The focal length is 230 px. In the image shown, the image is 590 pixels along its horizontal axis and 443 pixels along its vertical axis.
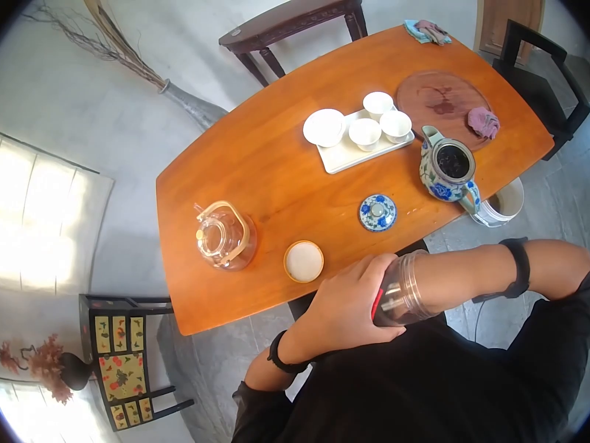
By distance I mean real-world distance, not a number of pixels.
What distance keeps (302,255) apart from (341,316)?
0.229 m

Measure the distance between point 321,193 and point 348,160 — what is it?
9.1 cm

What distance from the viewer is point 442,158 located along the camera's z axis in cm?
33.8

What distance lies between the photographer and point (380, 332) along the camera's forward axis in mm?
225

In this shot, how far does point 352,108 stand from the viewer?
477mm

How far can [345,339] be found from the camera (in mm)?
224

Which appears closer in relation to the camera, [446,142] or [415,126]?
[446,142]

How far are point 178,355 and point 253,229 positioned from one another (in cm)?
179.4

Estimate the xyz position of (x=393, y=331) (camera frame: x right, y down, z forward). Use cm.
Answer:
(11.6, 12.9, 22.7)

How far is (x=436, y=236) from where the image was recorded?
98.2cm

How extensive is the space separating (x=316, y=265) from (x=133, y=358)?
144.2 cm

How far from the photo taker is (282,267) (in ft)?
1.564

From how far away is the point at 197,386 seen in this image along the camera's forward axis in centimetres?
140.8

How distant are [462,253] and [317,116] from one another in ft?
1.243

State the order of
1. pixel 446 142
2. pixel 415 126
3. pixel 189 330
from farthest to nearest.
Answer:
pixel 189 330 > pixel 415 126 > pixel 446 142

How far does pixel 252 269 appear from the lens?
20.17 inches

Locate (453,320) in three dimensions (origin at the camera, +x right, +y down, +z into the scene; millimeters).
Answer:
(816, 502, 868)

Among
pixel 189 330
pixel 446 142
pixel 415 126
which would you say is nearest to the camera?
pixel 446 142

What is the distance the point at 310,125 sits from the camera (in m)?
0.449

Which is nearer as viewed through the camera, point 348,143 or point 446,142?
point 446,142

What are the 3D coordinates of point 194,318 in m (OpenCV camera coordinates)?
(-0.282, 0.268, 0.546)

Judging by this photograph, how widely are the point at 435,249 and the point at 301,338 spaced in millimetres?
1012
